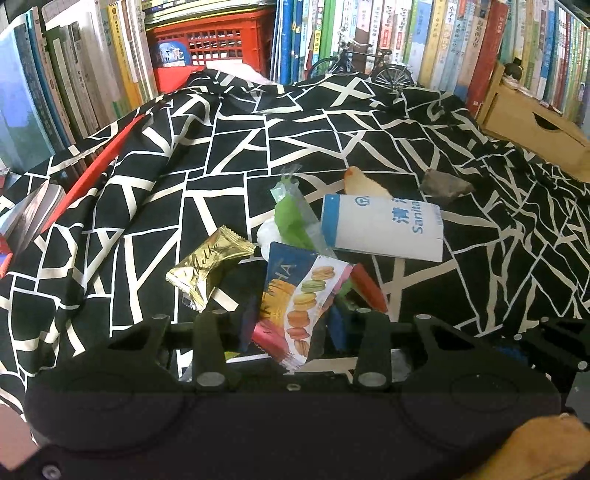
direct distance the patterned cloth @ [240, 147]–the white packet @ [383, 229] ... 0.193 m.
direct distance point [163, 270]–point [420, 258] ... 0.228 m.
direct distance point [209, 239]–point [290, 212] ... 0.079 m.
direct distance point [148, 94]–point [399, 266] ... 0.481 m.
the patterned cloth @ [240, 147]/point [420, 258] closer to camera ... Point [420, 258].
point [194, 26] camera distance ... 0.331 m.
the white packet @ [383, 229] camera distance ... 0.230 m.
